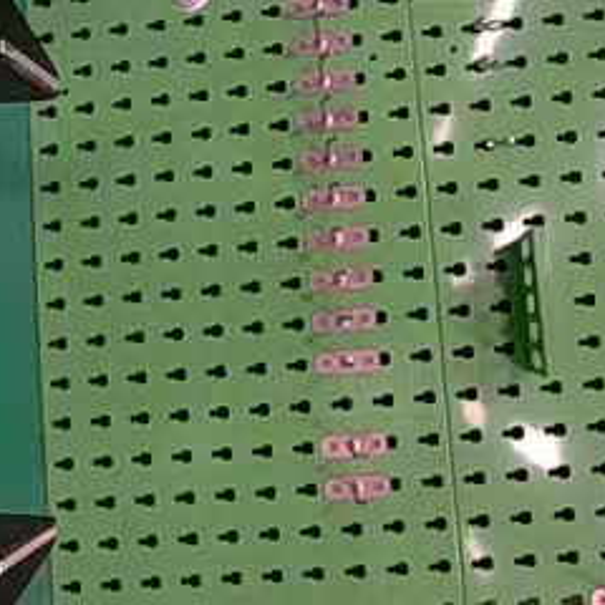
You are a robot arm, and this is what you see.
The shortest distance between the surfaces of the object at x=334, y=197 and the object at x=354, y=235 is 2.1 cm.
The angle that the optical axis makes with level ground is 83 degrees.
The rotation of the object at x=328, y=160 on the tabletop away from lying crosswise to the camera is 3 degrees.
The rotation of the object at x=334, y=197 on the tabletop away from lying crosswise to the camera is 1 degree.
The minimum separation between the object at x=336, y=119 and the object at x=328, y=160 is 2.1 cm.
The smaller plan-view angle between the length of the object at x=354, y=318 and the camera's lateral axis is 0 degrees.
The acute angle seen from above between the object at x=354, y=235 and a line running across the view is 0 degrees.
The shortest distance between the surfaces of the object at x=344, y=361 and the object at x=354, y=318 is 2.4 cm.
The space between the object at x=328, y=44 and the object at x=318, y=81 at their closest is 2.2 cm.
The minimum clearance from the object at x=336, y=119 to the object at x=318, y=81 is 2.0 cm.
